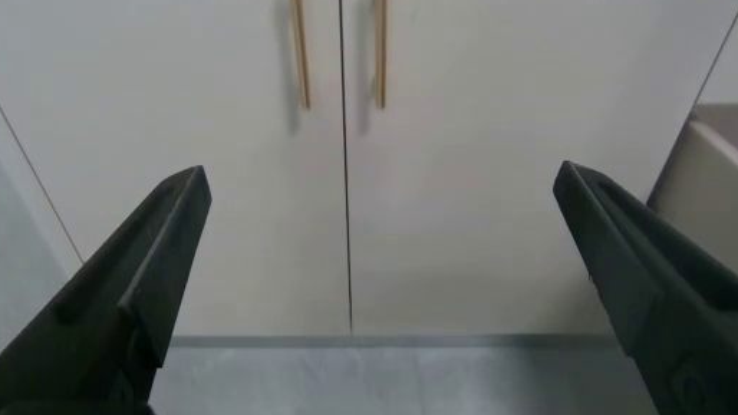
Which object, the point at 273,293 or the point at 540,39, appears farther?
the point at 273,293

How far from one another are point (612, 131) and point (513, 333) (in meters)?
0.422

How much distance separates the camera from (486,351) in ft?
3.129

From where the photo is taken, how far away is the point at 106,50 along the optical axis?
48.8cm

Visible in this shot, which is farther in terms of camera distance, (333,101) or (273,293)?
(273,293)

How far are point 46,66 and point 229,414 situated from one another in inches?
25.53

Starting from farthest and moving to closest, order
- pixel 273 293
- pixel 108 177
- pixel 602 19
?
1. pixel 273 293
2. pixel 108 177
3. pixel 602 19

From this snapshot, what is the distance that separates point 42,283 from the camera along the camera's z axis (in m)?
0.663

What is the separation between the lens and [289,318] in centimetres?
80.8

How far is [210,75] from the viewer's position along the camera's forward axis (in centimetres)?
51.1

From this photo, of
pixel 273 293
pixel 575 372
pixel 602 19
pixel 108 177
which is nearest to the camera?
pixel 602 19

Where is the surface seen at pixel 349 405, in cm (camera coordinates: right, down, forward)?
(-3.7, 36.5, 86.8)

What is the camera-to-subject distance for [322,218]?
0.656m

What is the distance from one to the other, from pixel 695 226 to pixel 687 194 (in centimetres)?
4.1

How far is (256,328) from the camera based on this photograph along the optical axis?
0.823 meters

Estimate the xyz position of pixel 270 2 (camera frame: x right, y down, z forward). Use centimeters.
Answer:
(-9.9, -20.5, 46.1)

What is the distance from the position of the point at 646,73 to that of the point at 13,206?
2.618ft

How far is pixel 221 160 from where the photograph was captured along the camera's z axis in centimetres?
58.6

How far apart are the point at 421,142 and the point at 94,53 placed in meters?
0.381

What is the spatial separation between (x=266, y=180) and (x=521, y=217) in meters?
0.355

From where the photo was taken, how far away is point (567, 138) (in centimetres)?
57.9

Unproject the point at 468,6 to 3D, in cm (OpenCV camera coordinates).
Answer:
(10.0, -20.2, 47.1)

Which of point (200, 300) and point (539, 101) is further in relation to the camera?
point (200, 300)
